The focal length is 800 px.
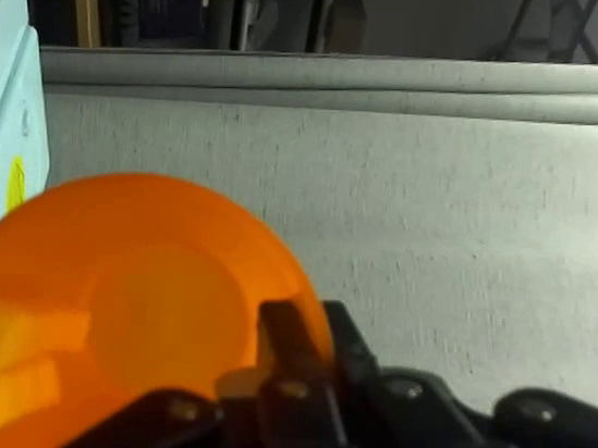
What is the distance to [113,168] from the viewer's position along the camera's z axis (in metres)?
1.380

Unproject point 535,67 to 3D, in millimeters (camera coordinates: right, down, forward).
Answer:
(428, -290, 1607)

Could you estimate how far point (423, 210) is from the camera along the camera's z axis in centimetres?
143.9

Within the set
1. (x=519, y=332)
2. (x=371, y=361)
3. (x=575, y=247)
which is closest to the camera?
(x=371, y=361)

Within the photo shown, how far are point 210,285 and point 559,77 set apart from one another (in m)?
1.534

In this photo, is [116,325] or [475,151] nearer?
[116,325]

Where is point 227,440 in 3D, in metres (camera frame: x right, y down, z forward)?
(-0.011, 0.033, 0.122)

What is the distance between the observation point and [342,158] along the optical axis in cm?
147.8

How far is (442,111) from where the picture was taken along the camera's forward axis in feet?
5.204

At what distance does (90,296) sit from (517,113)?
4.956ft

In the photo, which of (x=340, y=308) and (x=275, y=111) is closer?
(x=340, y=308)

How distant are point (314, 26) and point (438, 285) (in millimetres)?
2682

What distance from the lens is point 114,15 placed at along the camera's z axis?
3.932 meters

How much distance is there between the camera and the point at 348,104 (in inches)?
61.97

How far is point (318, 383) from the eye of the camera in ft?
0.430

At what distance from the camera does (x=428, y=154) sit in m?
1.511

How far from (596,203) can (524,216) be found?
0.442 feet

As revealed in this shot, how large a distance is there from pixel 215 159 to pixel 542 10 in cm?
290.3

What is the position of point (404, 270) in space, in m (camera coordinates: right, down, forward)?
(0.167, 0.077, 1.361)

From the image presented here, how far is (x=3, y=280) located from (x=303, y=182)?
1.273 meters

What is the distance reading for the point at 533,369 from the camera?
129.2cm

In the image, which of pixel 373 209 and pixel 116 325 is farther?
pixel 373 209

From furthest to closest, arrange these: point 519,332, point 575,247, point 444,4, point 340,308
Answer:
1. point 444,4
2. point 575,247
3. point 519,332
4. point 340,308
